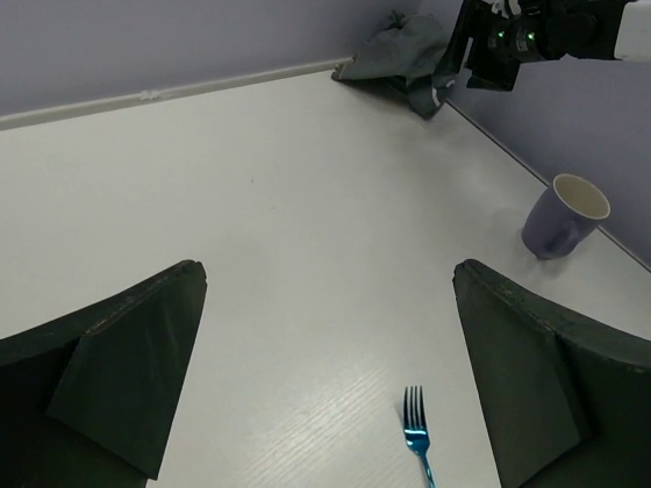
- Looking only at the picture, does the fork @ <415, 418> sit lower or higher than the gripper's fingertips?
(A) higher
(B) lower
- B
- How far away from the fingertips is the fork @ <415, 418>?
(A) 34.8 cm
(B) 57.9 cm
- A
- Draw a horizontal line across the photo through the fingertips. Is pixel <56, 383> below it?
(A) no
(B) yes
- B
